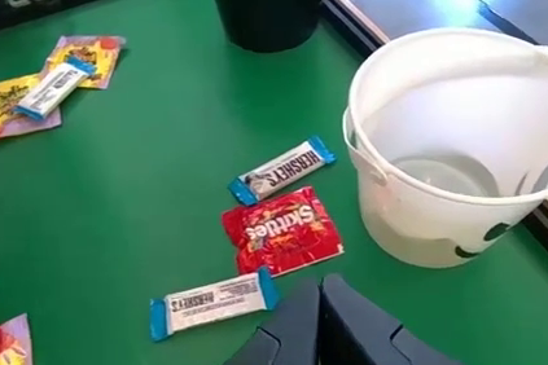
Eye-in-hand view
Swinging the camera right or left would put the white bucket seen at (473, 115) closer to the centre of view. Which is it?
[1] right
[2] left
1
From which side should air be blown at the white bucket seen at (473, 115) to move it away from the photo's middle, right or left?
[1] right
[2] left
2
